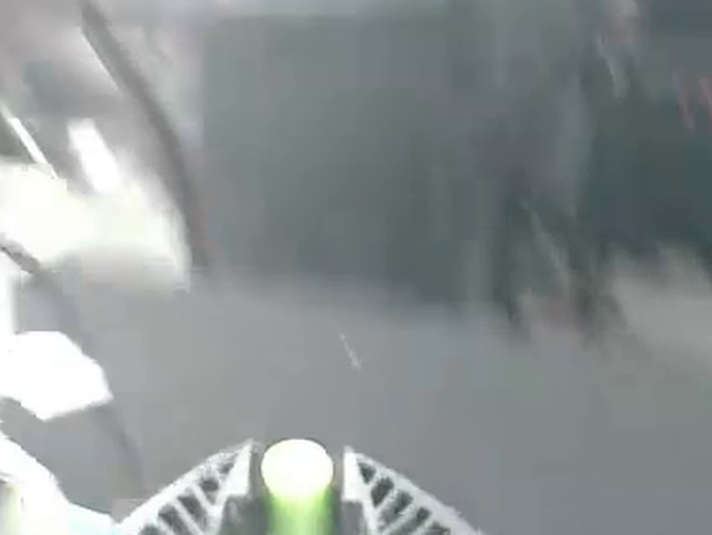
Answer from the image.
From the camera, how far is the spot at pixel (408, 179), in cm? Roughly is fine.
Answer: 83 cm
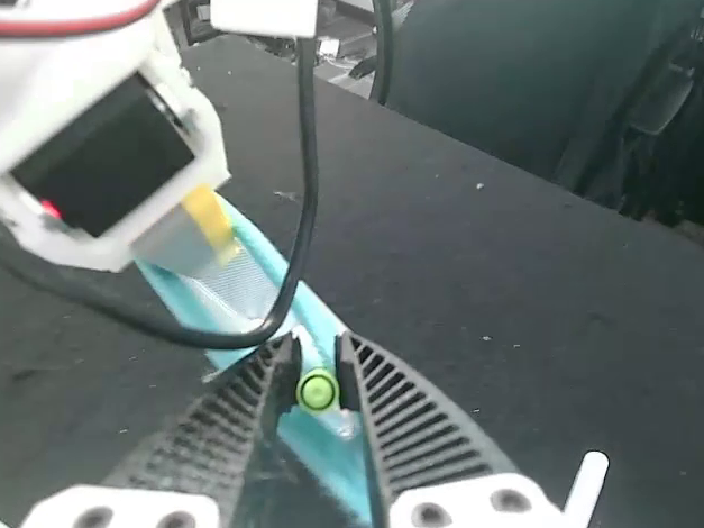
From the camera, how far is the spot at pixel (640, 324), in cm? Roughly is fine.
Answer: 35 cm
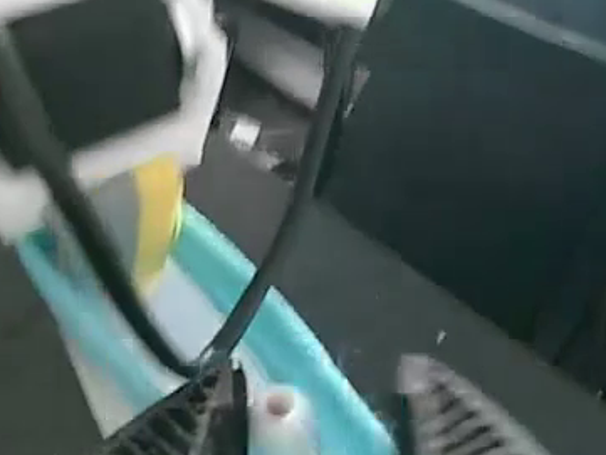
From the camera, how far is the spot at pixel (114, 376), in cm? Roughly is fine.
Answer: 14 cm
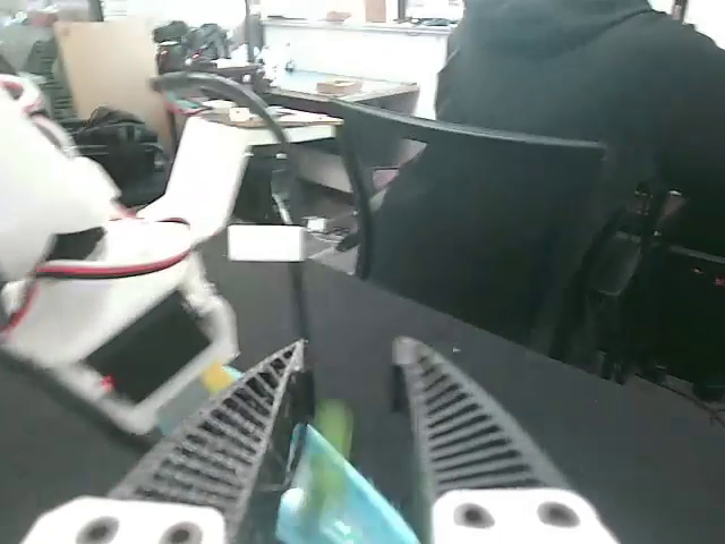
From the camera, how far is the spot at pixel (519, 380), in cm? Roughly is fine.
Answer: 46 cm
